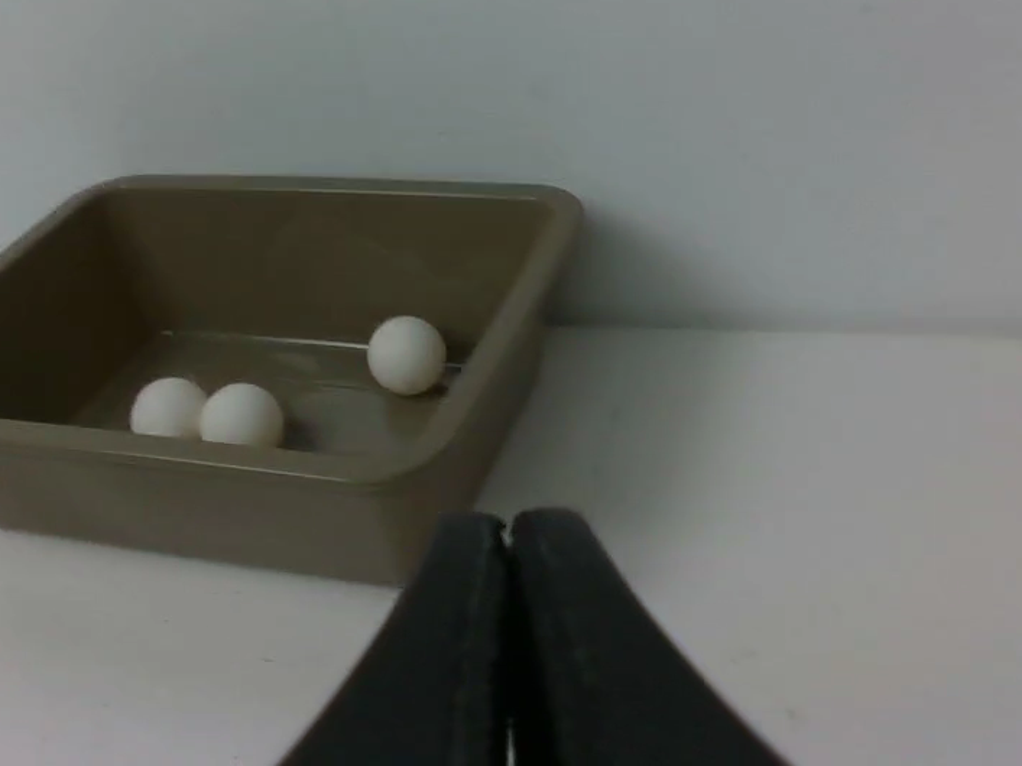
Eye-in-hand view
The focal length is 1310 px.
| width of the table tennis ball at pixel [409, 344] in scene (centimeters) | 4 |
